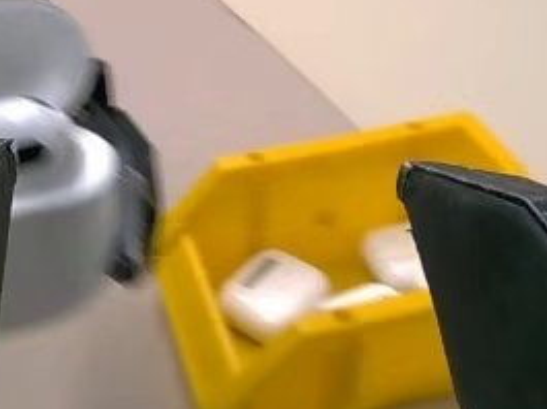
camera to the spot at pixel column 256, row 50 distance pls Around 24.6 in.
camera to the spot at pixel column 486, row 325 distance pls Around 3.5 in.
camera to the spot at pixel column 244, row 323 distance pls Around 14.7 in.
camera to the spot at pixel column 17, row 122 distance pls Around 5.9 in.
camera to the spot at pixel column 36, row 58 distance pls Around 7.1 in.
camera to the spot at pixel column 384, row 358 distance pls Around 13.4 in.
